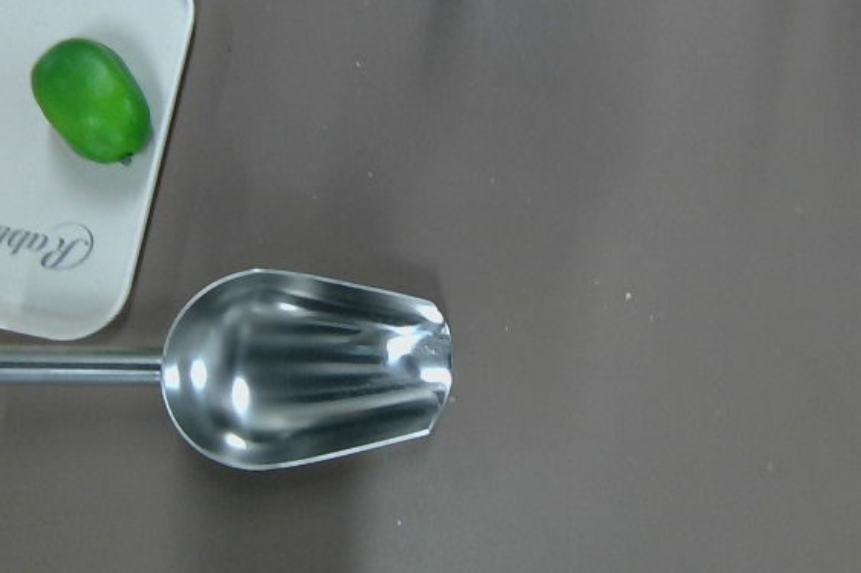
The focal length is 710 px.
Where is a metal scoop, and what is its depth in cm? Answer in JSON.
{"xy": [285, 369], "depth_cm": 37.4}
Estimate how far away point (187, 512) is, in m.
0.388
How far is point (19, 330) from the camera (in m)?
0.391
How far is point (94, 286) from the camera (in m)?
0.395
